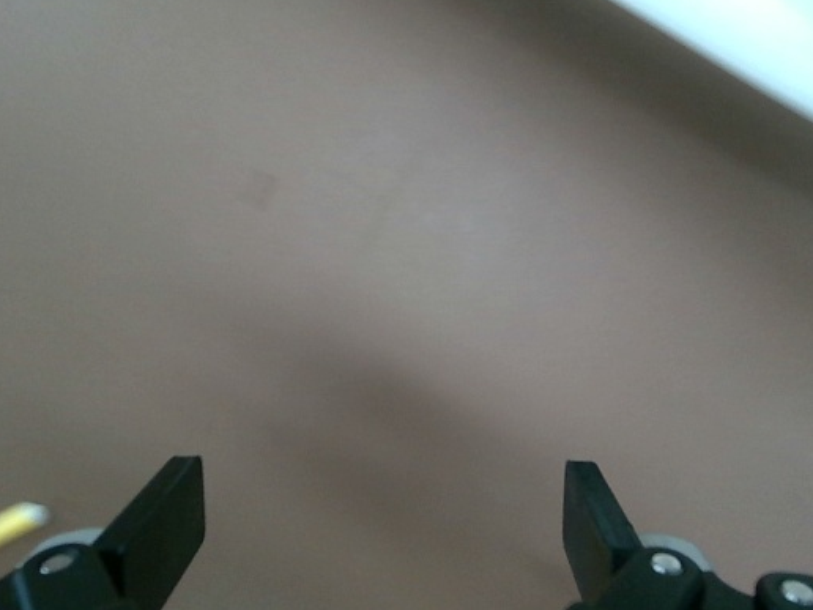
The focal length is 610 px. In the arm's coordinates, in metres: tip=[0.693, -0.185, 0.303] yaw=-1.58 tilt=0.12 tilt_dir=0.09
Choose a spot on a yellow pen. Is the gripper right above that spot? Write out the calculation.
Yellow pen: at (14, 522)
Going straight down, the gripper lands at: (417, 333)
Offset right in the picture ~ -0.309 m
Offset up in the picture ~ -0.138 m
Picture right, in the arm's axes = (cos(yaw), sin(yaw)) = (cos(-1.58), sin(-1.58)) = (-0.009, -1.000)
Picture up, in the arm's axes = (-sin(yaw), cos(yaw)) = (1.000, -0.009)
Move = offset right * picture right + offset up * picture up = -0.309 * (-0.009, -1.000) + (-0.138) * (1.000, -0.009) = (-0.135, 0.310) m
Goal = tip + move = (0.693, -0.185) + (-0.135, 0.310) = (0.558, 0.125) m
Length of the move = sqrt((-0.135)**2 + 0.310**2) = 0.338 m
Lined up (within 0.02 m)? 0.338 >= 0.02, so no
